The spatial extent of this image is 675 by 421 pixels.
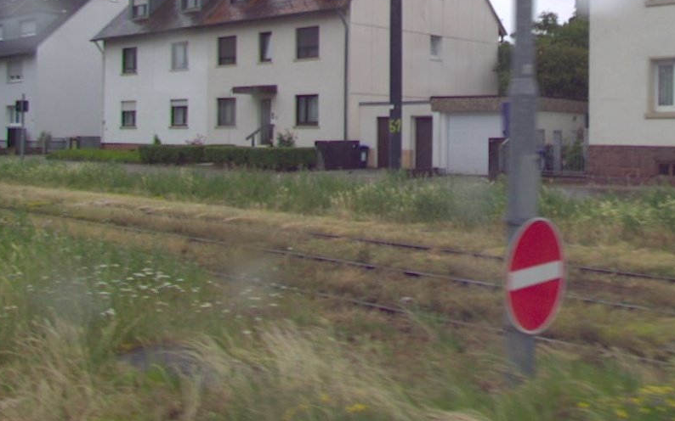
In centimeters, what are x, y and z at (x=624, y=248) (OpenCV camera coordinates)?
(360, 48, 1037)

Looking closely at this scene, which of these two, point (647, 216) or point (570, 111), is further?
point (570, 111)

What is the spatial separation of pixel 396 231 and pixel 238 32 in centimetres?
2833

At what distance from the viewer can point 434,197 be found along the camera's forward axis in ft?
46.1

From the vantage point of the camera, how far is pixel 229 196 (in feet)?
62.0

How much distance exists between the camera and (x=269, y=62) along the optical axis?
3757 centimetres

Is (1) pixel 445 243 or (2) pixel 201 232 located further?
(2) pixel 201 232

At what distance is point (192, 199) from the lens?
1912 centimetres

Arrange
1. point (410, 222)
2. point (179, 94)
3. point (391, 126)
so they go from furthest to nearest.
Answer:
1. point (179, 94)
2. point (391, 126)
3. point (410, 222)

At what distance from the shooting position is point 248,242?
1211 centimetres

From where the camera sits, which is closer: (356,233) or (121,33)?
(356,233)

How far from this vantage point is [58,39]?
55376 mm

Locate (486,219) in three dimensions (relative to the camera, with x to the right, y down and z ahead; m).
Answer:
(2.35, 0.15, 13.32)

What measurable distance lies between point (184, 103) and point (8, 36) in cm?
2226

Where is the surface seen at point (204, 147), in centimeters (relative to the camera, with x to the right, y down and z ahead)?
(-545, -259, 3658)

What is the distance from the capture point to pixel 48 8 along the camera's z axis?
2381 inches

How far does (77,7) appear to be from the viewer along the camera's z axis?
56454 mm

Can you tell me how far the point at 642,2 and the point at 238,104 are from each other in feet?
73.6

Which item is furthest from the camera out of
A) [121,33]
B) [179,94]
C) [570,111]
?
[121,33]

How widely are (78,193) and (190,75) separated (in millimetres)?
21761

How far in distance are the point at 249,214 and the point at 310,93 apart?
20.7m

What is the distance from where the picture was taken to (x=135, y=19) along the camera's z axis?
46.7 m

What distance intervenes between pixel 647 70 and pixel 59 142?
142 feet
